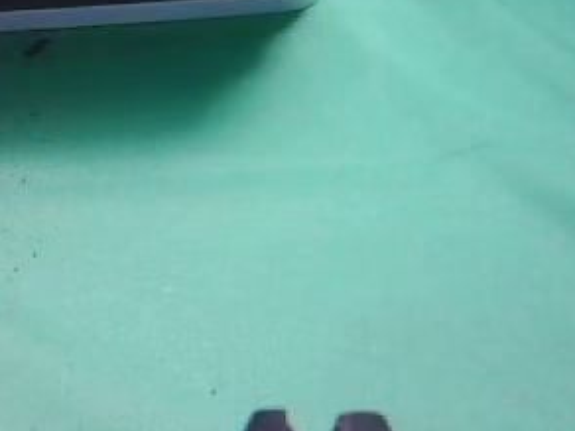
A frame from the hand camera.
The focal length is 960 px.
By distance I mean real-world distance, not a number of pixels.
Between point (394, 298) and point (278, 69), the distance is 6.4 in.
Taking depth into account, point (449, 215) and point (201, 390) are 4.6 in apart.
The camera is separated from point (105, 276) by 13.4 in.
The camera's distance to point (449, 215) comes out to 13.9 in.
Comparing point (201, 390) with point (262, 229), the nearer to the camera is point (201, 390).
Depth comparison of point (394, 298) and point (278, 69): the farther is point (278, 69).
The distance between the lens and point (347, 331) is 12.2 in.
